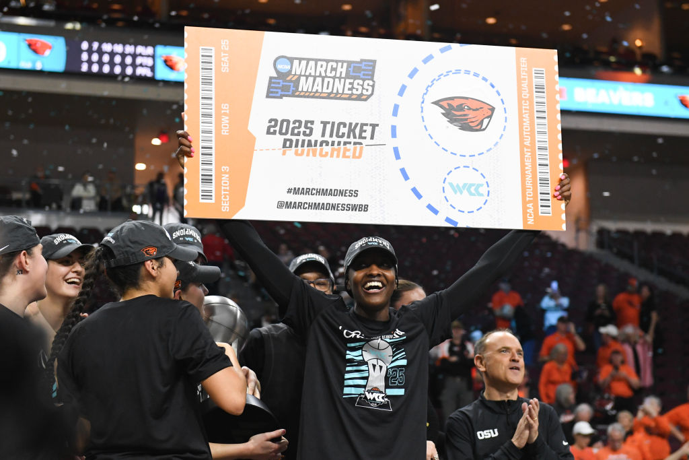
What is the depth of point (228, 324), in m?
3.193
